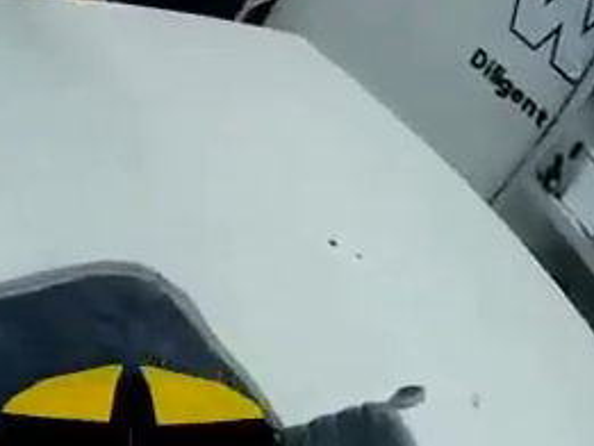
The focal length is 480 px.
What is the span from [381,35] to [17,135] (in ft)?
8.116

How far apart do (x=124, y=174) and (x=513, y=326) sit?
1.839 ft

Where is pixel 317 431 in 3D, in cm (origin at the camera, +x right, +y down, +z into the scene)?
(1.8, 10.9, 23.8)

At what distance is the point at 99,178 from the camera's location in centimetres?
35.8

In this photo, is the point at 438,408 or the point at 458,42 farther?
the point at 458,42

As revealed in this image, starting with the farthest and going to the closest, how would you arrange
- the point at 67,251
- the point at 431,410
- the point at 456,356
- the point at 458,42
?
the point at 458,42, the point at 456,356, the point at 431,410, the point at 67,251

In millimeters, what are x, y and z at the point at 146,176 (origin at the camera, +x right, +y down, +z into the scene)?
(-129, -40, 397)

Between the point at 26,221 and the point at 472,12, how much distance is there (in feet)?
8.229

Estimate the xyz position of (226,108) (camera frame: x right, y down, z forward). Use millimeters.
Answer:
(-86, -142, 578)

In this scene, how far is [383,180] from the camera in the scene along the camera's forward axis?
0.701 metres

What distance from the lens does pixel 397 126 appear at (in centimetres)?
97.2

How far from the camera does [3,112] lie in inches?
13.25

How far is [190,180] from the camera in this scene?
0.428 meters

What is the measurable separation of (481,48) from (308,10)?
1.044 meters

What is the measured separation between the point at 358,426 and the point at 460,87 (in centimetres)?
243.4

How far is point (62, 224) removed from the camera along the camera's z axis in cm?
30.5

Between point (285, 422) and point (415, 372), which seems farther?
point (415, 372)

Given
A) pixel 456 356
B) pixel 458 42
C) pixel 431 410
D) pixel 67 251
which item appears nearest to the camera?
pixel 67 251

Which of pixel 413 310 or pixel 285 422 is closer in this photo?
pixel 285 422

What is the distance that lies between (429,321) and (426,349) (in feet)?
0.150

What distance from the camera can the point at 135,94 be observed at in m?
0.479

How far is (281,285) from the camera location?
1.324 feet

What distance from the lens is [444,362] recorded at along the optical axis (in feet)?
1.546
